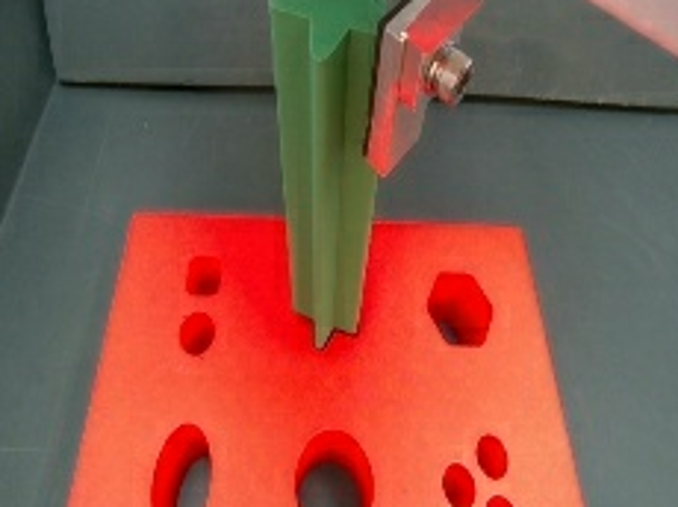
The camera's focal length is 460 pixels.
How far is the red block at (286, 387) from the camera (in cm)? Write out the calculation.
True span ≈ 23.0 cm
Edge pixels: (95, 387), (555, 387)
Apparent span = 555 - 95 = 460 px
Depth = focal length * true span / apparent span = 460 * 23.0 / 460 = 23.0 cm
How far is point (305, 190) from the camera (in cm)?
15.9
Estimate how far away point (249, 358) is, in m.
0.23
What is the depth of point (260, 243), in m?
0.27
